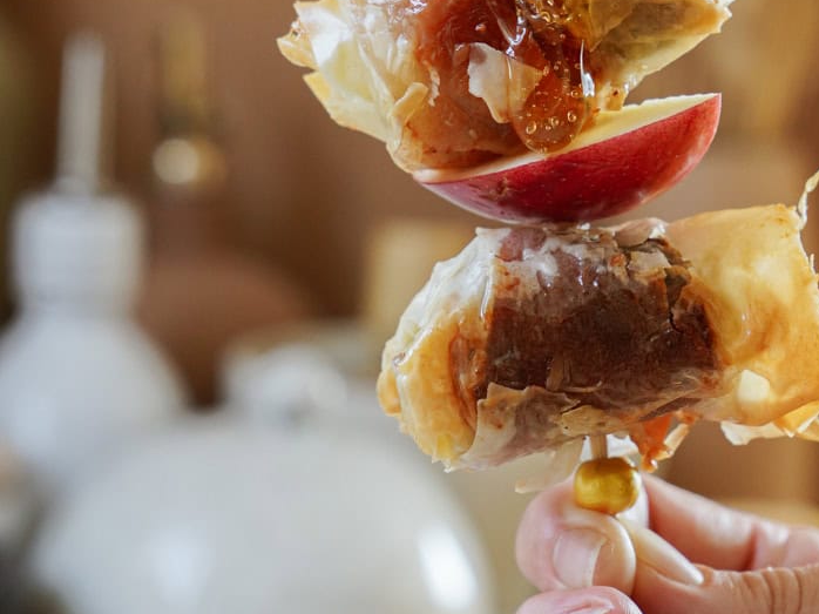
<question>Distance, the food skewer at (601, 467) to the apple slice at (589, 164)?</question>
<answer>6.0 cm</answer>
